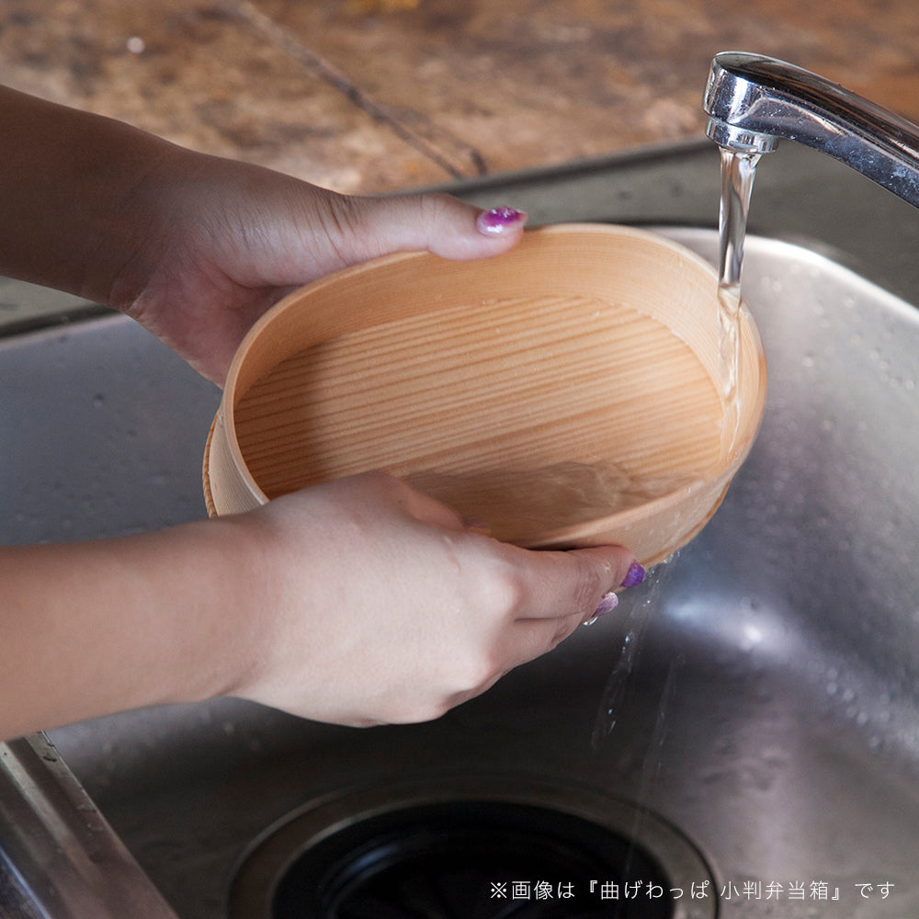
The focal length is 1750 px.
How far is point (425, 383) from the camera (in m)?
0.560
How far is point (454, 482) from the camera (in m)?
0.535
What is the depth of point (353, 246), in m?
0.569
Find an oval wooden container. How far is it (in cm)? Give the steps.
Pixel: (503, 390)
Opposite edges: (222, 399), (765, 390)
Apparent span = √((765 − 222)² + (399 − 390)²) = 543 px
Real span ≈ 17.0 cm
Depth = focal length × real span / apparent span = 1750 × 17.0 / 543 = 54.8 cm
